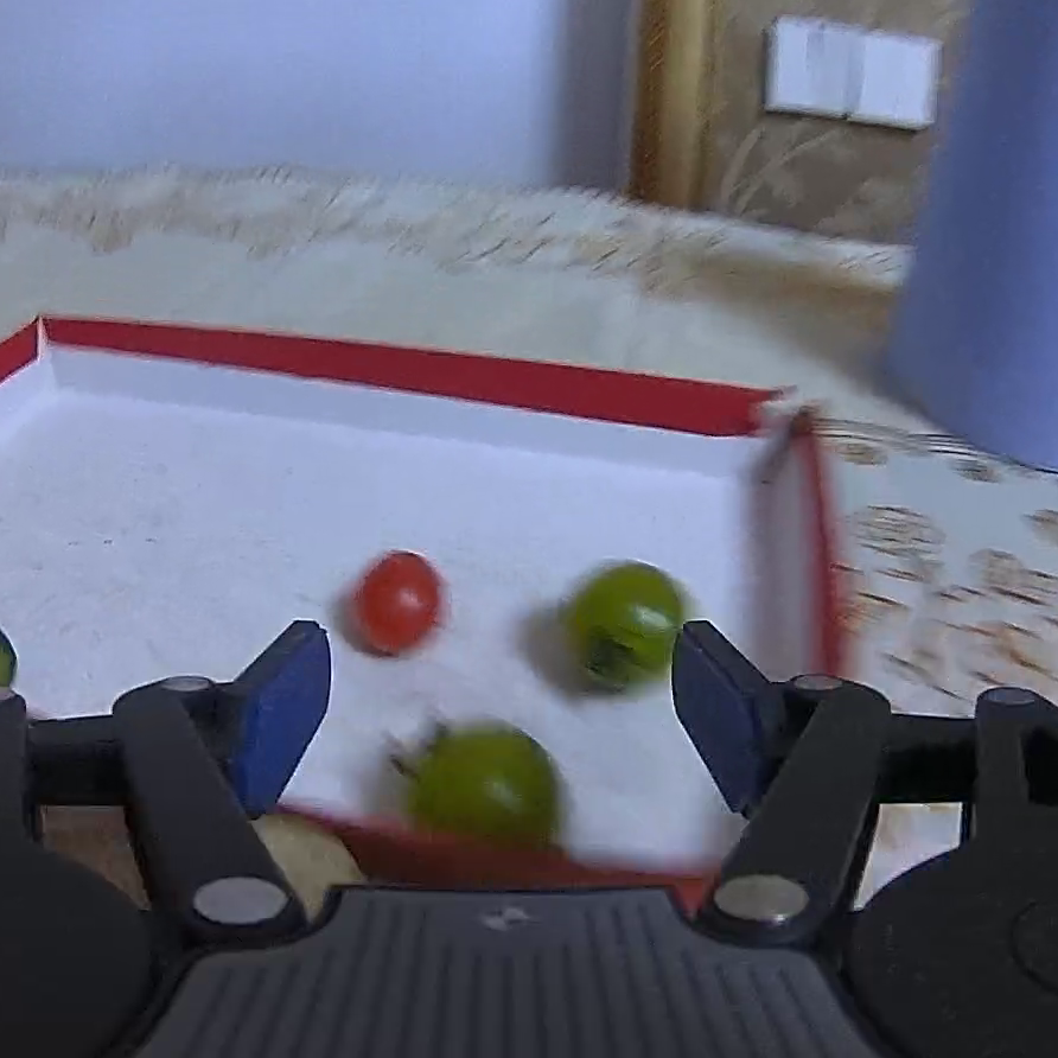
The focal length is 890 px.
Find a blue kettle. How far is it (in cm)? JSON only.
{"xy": [1049, 303], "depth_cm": 30.9}
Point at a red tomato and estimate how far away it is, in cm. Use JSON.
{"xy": [396, 598], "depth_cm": 23.1}
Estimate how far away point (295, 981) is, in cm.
4.7
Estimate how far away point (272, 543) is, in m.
0.28
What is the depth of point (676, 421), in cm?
31.1
